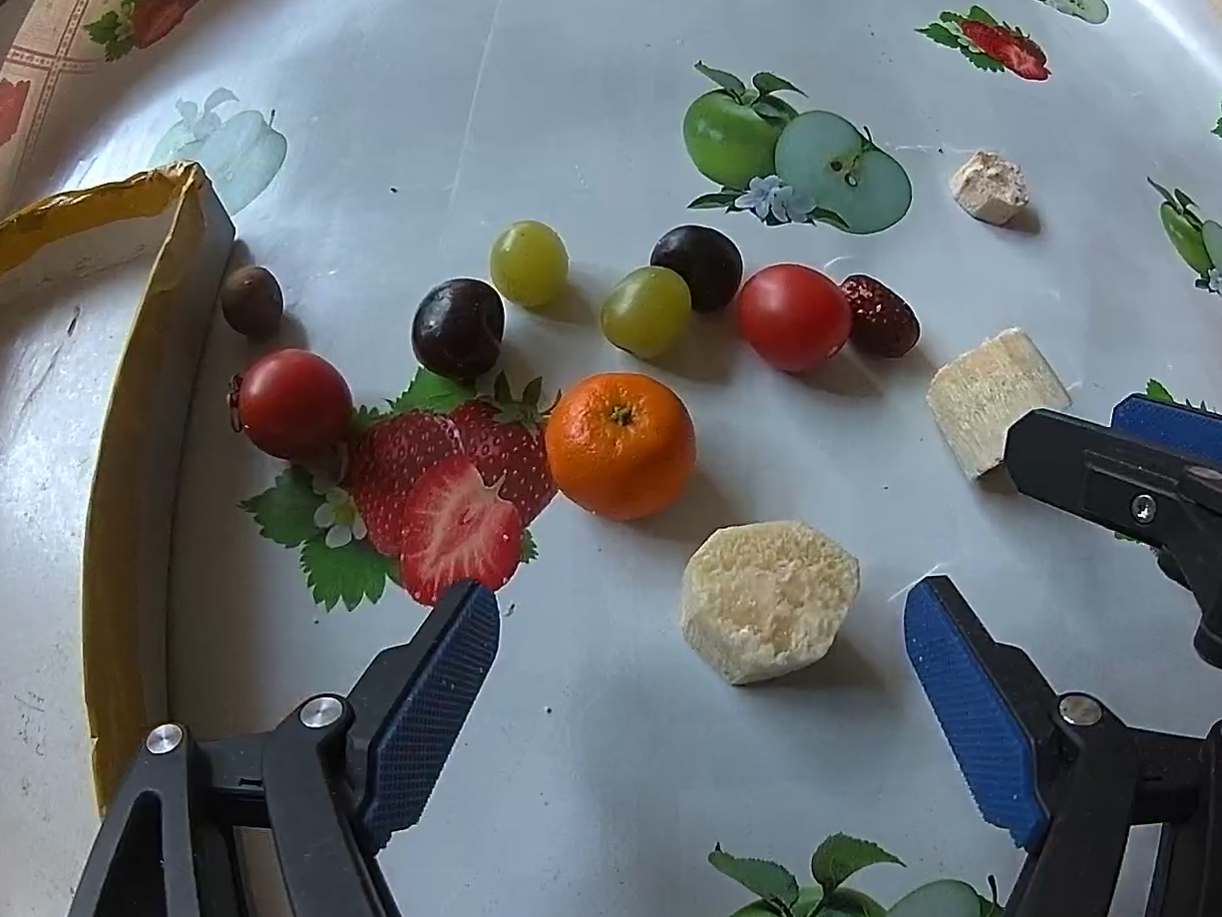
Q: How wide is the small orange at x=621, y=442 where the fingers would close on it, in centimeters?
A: 3.4 cm
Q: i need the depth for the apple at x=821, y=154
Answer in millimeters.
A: 217 mm
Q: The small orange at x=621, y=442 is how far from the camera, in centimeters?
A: 13.4 cm
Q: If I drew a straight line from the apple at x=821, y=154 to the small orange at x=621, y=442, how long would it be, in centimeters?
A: 15.0 cm
